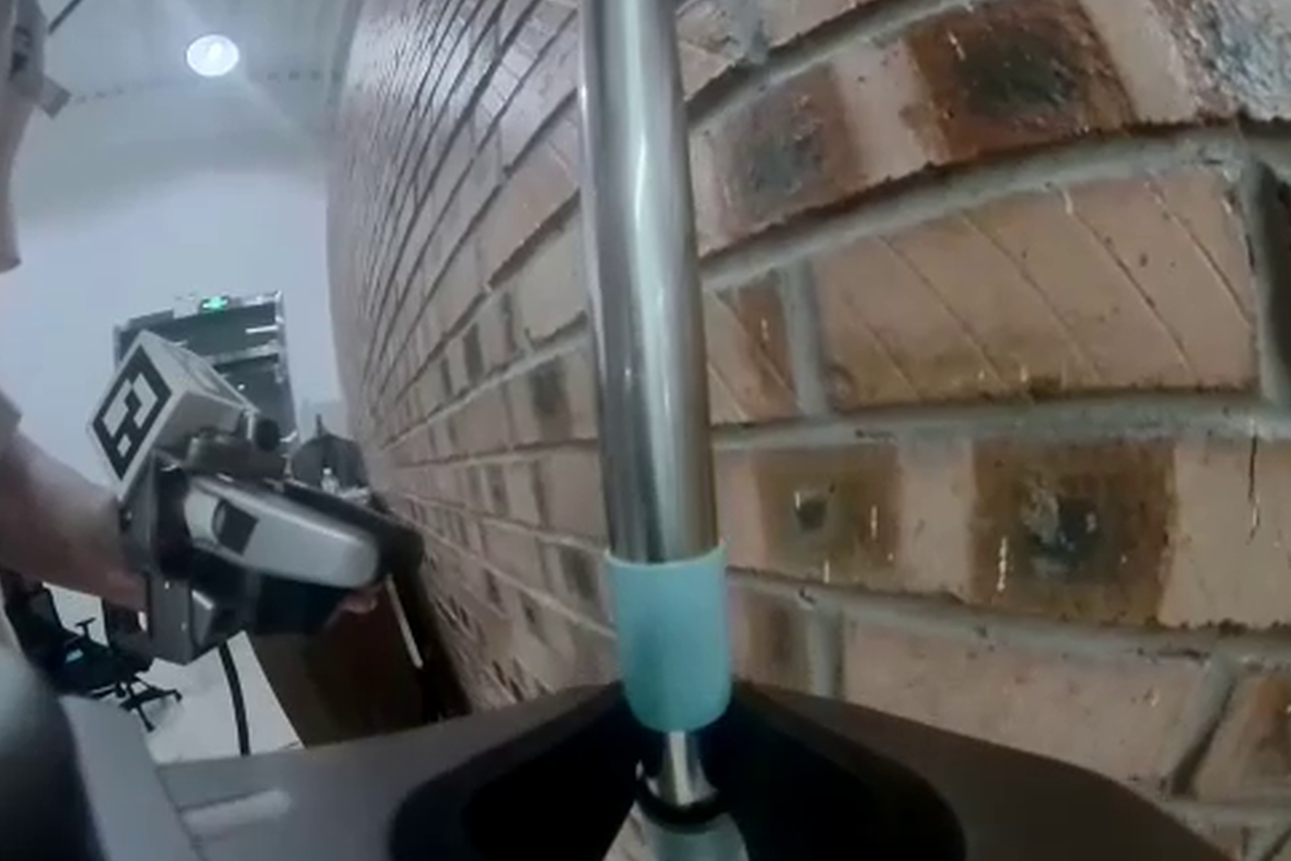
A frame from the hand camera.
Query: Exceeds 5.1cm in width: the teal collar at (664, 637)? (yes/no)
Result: No.
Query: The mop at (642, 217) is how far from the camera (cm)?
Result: 6.7cm.
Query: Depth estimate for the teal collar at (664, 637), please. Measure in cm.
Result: 8.1cm.
